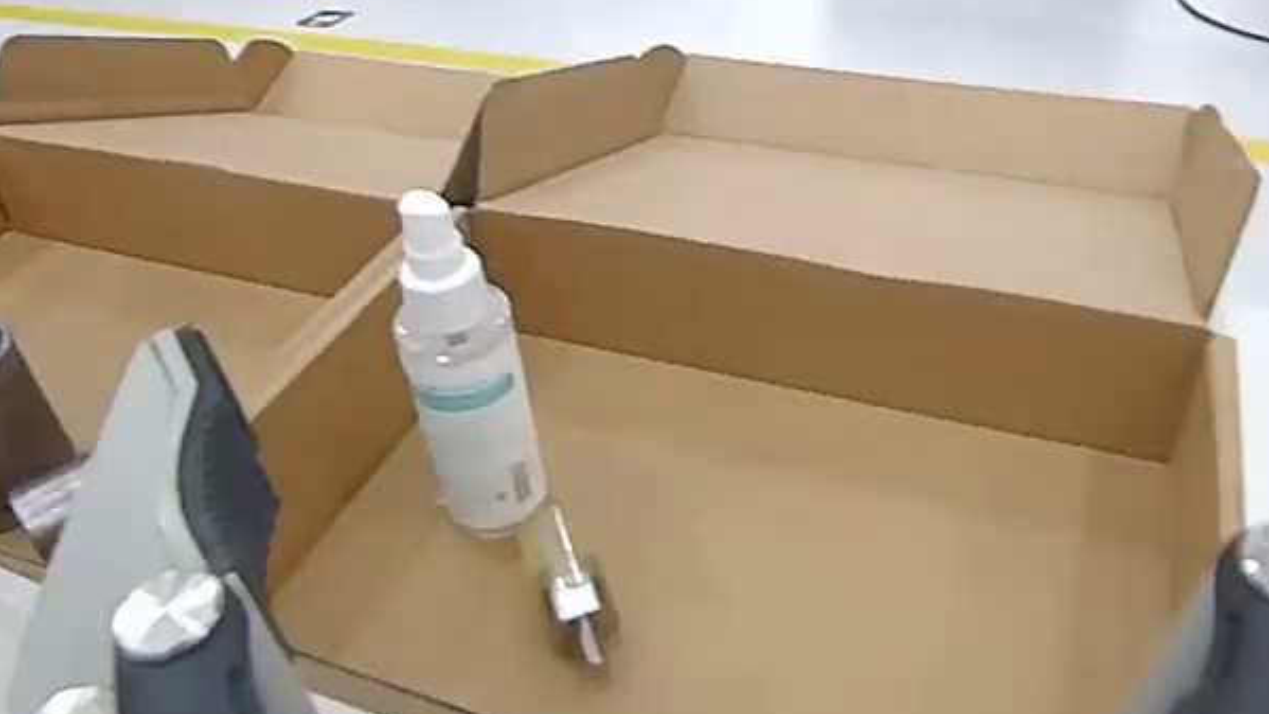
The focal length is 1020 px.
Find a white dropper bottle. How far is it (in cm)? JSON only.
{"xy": [456, 340], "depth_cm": 33.5}
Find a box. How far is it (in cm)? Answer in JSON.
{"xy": [899, 534], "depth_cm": 37.7}
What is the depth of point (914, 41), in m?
2.22
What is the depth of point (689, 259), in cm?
43.0
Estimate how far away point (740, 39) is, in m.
2.27
